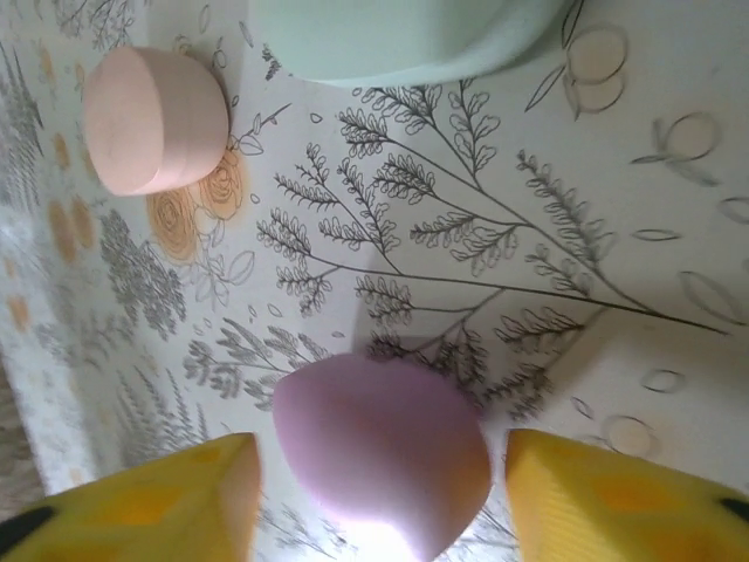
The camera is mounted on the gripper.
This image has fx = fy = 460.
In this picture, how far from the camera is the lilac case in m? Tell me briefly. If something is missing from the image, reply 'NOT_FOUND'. 0.088 metres or so.
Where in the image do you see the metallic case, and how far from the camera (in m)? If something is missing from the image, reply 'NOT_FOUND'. NOT_FOUND
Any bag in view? no
